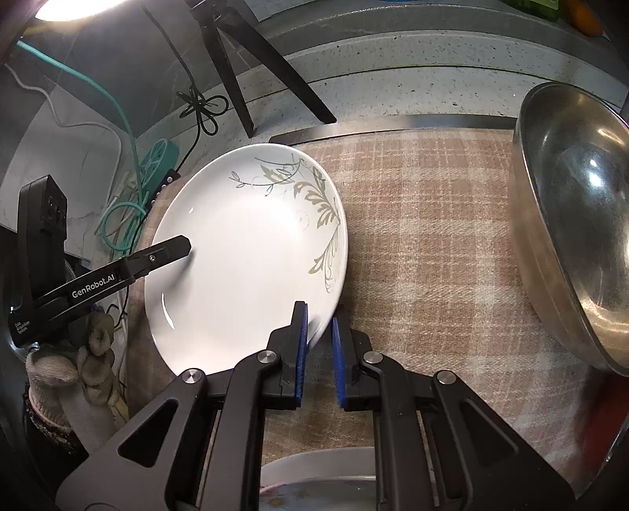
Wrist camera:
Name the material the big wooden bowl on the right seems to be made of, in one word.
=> Metal
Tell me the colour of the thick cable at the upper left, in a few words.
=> Teal green
the depth at the spot at pixel 401,206?
=> 146 millimetres from the camera.
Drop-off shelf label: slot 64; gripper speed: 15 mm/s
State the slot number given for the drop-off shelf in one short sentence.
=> The drop-off shelf slot is 64.
I'd like the distance from the camera to the pink checked cloth at pixel 425,252.
=> 132 millimetres.
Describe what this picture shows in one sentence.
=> A robot gripper with dark jaws reaches toward a white plate with a leaf pattern on a checked cloth, with a shiny metal bowl to the right and cables in the background.
Along the viewing direction, how far away is the spot at pixel 422,390?
=> Maybe 67 millimetres.
What distance is the spot at pixel 432,298 from the camera at?
=> It's 123 millimetres away.
